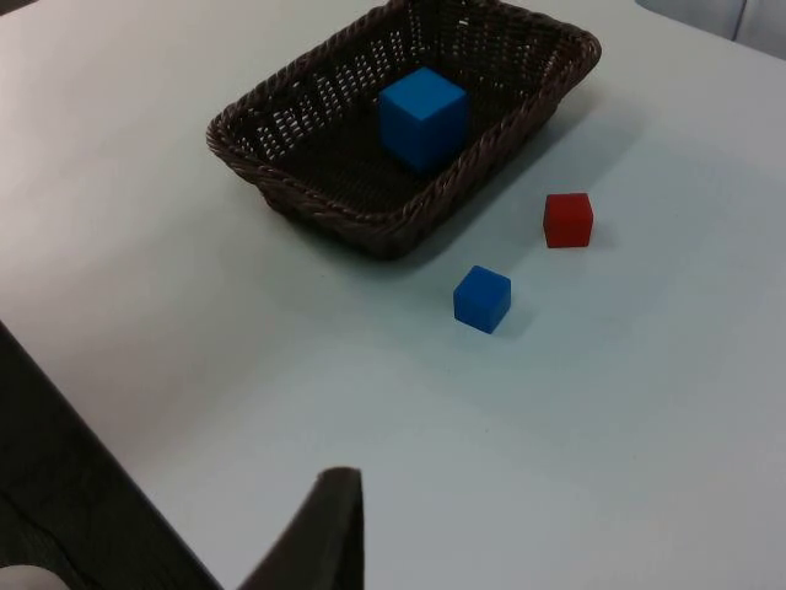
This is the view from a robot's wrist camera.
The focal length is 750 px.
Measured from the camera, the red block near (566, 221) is 53.6 centimetres away.
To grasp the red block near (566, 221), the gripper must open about 3.5 centimetres.
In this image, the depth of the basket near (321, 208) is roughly 50.0 centimetres.
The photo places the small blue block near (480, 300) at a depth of 48.5 centimetres.
